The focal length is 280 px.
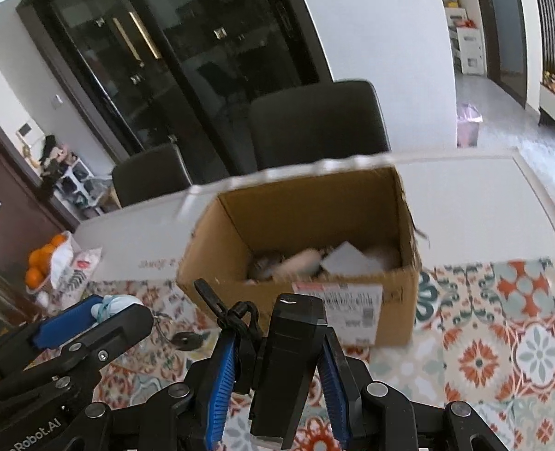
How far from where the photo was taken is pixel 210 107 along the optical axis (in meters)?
1.50

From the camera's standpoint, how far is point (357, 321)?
246mm

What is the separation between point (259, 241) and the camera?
0.41 metres

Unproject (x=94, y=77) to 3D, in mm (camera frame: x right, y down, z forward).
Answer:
(-1179, -1024, 1402)

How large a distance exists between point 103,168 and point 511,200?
225.7 cm

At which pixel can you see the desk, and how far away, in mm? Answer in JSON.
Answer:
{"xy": [480, 205], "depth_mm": 377}

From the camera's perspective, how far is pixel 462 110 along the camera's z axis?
1429 mm

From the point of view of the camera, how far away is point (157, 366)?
376mm

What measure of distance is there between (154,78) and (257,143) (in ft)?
3.67

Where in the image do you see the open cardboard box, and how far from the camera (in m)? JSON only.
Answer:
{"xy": [302, 243], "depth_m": 0.391}

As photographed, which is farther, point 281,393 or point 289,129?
point 289,129

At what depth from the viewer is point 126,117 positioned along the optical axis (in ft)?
5.41

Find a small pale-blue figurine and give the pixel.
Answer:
(116, 303)

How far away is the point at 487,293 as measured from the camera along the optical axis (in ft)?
0.92

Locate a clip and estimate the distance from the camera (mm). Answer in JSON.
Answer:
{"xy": [233, 311], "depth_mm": 114}

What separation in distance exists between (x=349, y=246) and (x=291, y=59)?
47.96 inches

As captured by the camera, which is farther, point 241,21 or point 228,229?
point 241,21

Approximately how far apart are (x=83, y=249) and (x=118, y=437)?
933 millimetres

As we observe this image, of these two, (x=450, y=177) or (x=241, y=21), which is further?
(x=241, y=21)

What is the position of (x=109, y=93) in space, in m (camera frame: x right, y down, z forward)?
(-1.099, -0.925, 1.514)

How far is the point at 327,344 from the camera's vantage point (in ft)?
0.33
